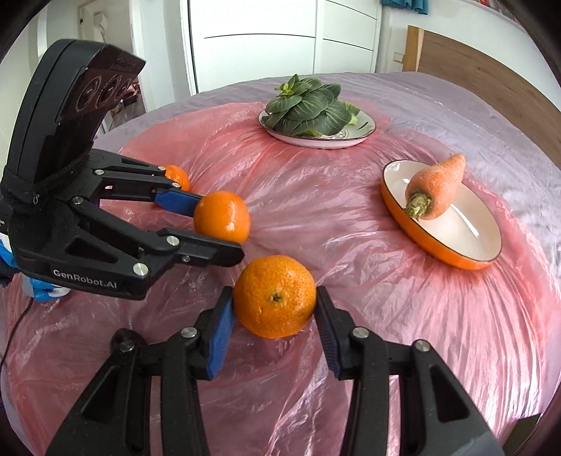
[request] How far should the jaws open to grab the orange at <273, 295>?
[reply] 4.2cm
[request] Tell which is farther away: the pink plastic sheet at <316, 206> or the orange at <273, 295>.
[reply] the pink plastic sheet
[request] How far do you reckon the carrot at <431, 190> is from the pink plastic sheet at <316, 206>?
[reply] 11.1cm
